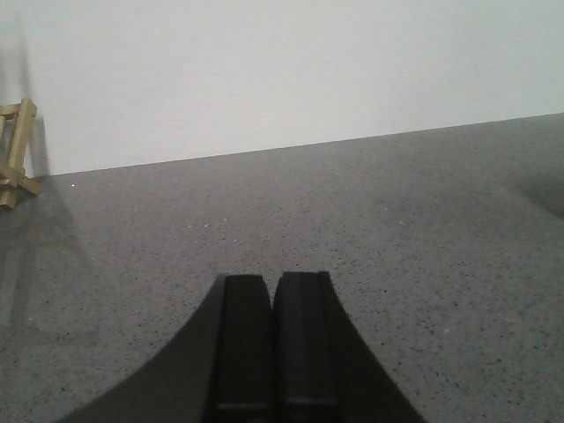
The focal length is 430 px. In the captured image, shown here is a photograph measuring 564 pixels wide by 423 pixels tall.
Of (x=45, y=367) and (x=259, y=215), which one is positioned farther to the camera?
(x=259, y=215)

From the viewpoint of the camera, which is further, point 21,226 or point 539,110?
point 539,110

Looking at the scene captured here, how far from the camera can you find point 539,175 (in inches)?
18.83

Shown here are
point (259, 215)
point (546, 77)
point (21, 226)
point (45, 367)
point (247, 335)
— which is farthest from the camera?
point (546, 77)

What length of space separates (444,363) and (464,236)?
0.16m

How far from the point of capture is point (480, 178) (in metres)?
0.49

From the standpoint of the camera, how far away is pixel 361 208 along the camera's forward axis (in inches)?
17.69

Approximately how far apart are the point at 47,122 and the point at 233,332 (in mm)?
681

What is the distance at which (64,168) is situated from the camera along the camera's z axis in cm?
69.2

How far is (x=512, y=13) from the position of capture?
0.64 m

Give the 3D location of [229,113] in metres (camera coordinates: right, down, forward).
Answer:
(-0.065, -0.126, 0.674)

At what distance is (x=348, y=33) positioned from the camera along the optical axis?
639mm

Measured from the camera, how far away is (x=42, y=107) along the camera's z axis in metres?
0.66

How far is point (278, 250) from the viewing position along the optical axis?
386 millimetres

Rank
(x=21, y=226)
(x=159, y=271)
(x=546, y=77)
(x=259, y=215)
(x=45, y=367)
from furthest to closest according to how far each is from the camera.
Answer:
(x=546, y=77) > (x=21, y=226) > (x=259, y=215) > (x=159, y=271) > (x=45, y=367)

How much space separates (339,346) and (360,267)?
0.872 ft

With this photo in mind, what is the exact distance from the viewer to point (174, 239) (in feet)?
1.41

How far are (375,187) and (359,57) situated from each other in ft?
0.82

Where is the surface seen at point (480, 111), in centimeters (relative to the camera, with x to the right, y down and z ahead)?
(33.0, -13.1, 69.1)

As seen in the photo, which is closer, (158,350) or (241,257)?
(158,350)

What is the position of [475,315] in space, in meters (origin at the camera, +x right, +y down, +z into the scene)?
(0.130, 0.077, 0.279)

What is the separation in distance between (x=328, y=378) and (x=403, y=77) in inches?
25.75

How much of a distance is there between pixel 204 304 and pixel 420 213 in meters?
0.36
